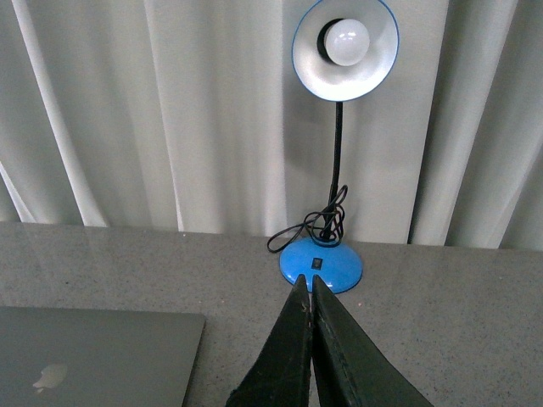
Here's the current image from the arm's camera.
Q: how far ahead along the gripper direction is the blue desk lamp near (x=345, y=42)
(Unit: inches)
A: approx. 13.4 in
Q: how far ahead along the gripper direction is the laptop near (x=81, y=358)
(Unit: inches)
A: approx. 7.1 in
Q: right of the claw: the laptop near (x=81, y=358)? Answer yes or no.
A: no
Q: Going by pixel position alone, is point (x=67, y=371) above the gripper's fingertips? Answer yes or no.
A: no
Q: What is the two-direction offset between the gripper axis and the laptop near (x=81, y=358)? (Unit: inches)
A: left 9.3 in, then down 11.4 in
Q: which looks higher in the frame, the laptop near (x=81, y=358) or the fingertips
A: the fingertips
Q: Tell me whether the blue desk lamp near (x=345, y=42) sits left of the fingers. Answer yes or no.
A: no
